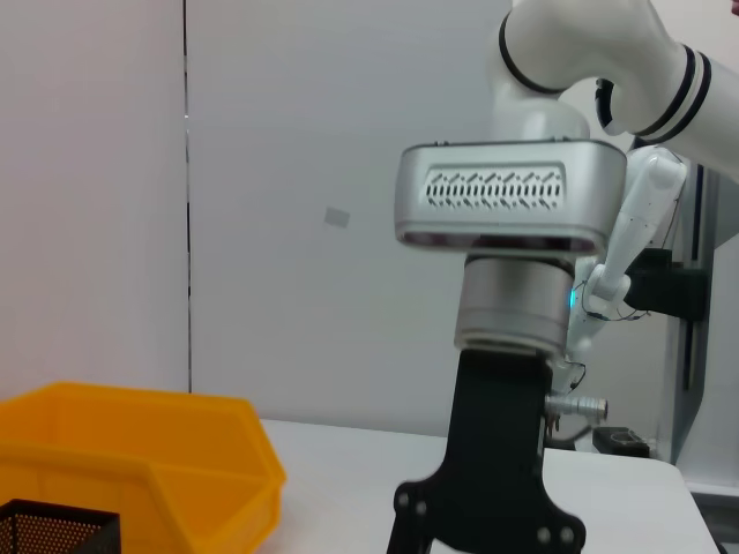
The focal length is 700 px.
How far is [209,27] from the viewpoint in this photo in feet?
2.880

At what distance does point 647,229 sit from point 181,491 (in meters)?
1.548

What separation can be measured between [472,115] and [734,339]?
1.429 meters

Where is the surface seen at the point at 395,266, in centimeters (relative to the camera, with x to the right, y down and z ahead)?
(4.2, -1.7, 86.9)

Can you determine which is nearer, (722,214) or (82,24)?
(82,24)

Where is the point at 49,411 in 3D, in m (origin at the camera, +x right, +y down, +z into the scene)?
(-0.267, 0.113, 0.607)

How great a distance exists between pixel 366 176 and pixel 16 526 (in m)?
0.566

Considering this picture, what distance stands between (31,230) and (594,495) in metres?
0.587

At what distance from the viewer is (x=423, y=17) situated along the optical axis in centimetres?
82.7

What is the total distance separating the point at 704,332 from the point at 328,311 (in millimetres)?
1438

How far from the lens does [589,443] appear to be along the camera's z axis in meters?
2.271

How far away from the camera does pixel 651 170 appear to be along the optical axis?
1.761 metres

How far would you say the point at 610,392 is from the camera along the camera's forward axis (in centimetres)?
254.7

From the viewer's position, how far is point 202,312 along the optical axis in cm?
92.6

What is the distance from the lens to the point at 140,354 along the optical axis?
0.831m

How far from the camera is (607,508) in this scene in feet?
2.182

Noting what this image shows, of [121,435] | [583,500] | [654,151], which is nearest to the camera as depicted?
[121,435]

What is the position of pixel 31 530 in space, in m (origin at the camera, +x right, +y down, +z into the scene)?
(-0.190, 0.145, 0.410)

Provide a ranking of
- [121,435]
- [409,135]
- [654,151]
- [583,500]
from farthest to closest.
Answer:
[654,151]
[409,135]
[583,500]
[121,435]

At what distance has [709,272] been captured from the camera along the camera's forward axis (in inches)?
75.88

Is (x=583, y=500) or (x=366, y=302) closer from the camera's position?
(x=583, y=500)

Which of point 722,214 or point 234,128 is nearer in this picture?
point 234,128

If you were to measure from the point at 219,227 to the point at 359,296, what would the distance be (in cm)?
20.2
